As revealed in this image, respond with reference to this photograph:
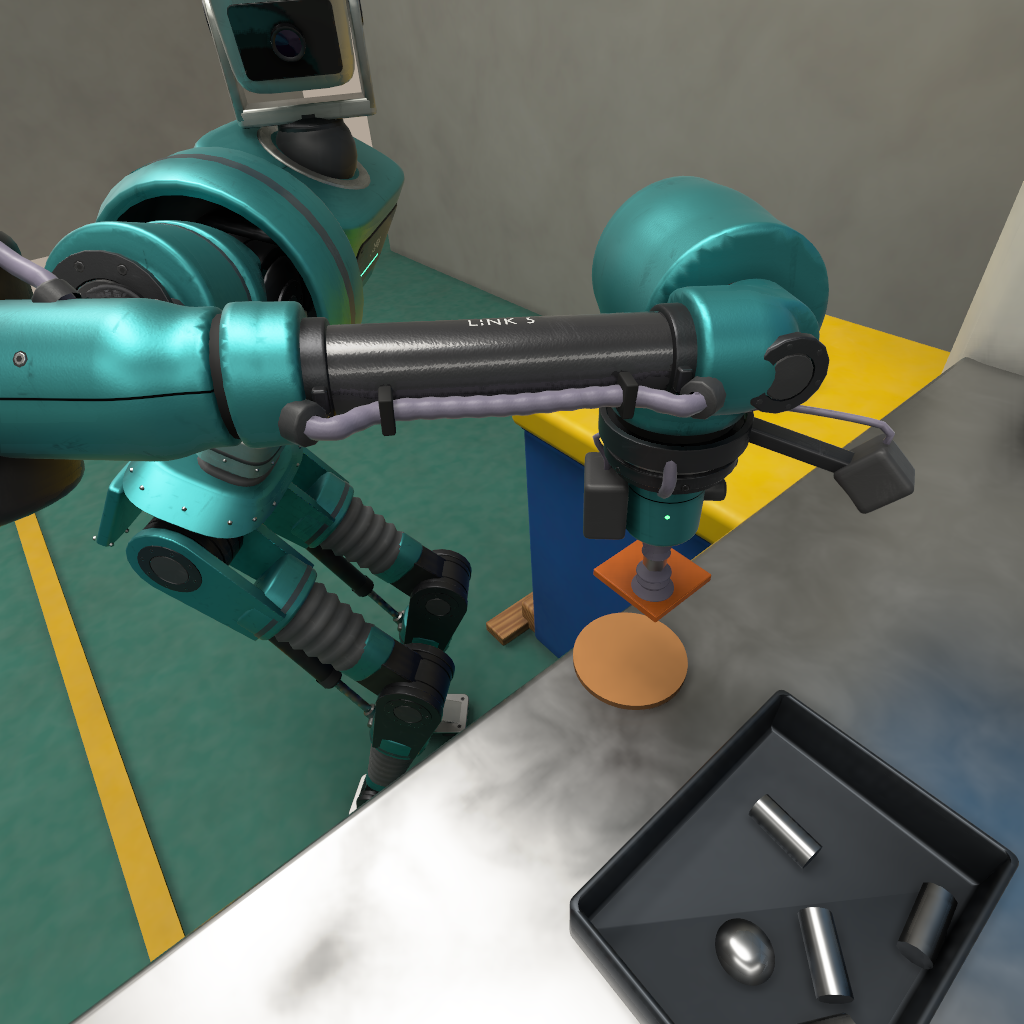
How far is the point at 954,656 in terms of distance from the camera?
43.8 centimetres

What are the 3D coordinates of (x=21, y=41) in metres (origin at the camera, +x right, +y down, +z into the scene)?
(-2.781, -2.667, 3.578)

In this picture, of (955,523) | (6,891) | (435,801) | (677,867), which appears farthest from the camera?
(6,891)

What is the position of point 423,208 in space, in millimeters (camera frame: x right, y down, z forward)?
(-466, -1599, 3325)

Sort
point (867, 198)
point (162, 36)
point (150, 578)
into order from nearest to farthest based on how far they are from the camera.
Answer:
point (150, 578) < point (867, 198) < point (162, 36)

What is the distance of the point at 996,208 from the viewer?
4.832 feet

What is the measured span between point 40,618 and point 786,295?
202.1cm

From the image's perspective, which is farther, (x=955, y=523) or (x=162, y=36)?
(x=162, y=36)

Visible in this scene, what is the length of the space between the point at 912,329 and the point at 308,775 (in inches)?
74.44

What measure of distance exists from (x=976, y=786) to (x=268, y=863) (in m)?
1.186

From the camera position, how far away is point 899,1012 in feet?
0.953

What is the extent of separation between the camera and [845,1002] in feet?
0.956

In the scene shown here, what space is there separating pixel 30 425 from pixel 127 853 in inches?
53.27

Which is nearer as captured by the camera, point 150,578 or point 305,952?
point 305,952

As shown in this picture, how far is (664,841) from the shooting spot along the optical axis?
1.157ft

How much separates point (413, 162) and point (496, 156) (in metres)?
0.705

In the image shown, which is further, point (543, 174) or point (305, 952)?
point (543, 174)

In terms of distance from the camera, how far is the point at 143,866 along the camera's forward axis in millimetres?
1167

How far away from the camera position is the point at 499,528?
1840 mm

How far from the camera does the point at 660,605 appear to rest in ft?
1.181

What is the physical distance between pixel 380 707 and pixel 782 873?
26.57 inches

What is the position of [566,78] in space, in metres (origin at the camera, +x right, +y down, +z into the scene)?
(0.194, -1.545, 2.250)

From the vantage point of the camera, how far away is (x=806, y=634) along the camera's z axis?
45.9cm
